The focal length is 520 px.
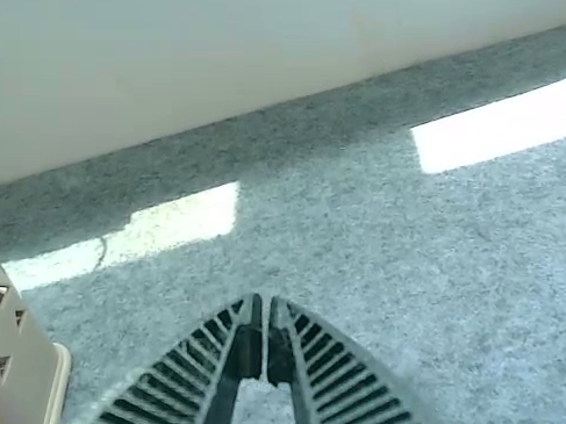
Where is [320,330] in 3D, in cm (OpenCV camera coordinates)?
(0.8, 2.6, 11.6)

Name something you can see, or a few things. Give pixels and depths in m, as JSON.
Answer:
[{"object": "pale wall", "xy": [260, 9], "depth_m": 0.424}]

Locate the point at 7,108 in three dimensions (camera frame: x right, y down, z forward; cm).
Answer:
(-21.5, -8.1, 41.5)

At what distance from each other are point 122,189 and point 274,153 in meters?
0.120

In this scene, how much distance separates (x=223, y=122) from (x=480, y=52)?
24.8 cm

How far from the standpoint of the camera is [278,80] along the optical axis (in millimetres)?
464

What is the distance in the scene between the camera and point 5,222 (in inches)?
15.62

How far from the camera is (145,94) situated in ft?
1.437

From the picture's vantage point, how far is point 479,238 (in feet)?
0.961

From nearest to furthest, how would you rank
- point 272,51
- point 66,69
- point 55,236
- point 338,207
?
point 338,207 → point 55,236 → point 66,69 → point 272,51

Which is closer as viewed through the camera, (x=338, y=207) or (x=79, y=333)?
(x=79, y=333)

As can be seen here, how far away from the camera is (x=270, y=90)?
467 mm

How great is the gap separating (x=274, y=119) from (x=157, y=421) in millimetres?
382

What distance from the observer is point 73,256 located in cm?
34.8

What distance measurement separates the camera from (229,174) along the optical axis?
1.291 feet

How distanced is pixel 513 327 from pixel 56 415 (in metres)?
0.216

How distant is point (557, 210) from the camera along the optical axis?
0.299 metres

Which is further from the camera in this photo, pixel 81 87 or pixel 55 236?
pixel 81 87
